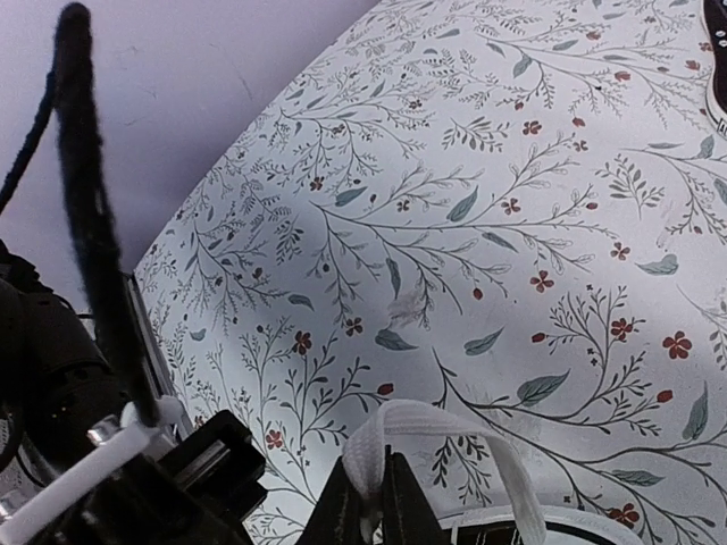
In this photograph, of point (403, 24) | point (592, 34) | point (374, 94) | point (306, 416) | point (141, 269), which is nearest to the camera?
point (306, 416)

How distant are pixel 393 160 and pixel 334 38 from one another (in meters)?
0.431

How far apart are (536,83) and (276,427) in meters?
0.360

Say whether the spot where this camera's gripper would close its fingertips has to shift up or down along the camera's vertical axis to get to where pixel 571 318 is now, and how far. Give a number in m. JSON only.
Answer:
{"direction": "up", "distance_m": 0.024}

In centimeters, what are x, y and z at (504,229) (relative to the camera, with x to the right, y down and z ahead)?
(9.5, -2.7, 25.1)

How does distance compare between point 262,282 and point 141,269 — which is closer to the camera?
point 262,282

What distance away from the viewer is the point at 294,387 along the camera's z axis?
275 millimetres

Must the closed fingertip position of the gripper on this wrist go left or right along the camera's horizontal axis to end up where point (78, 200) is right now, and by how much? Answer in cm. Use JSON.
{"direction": "left", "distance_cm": 4.3}

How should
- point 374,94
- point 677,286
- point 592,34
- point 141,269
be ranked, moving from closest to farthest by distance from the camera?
point 677,286 < point 592,34 < point 374,94 < point 141,269

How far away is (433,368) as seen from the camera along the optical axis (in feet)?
0.760

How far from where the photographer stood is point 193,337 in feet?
1.187

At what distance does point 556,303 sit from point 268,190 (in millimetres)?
318

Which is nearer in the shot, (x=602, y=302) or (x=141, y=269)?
(x=602, y=302)

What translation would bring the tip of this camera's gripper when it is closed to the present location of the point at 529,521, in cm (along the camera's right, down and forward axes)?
(6.7, 5.2, 3.5)

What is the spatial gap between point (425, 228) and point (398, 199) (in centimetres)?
4.2

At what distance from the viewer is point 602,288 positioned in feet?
0.654

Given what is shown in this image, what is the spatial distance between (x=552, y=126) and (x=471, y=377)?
0.666ft

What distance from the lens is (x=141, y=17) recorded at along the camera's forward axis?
15.99 inches

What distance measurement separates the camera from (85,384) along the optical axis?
0.119 meters

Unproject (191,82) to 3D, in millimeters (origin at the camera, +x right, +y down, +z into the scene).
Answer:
(-267, -289, 508)

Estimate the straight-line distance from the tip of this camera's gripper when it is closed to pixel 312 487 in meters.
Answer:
0.169

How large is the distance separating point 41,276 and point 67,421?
57.1cm

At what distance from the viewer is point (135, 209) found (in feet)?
1.786

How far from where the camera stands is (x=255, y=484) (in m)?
0.142

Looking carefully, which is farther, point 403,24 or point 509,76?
point 403,24

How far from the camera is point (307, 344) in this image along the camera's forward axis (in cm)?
28.8

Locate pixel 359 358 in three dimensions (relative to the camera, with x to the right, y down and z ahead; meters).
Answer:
(-0.004, 0.060, 0.261)
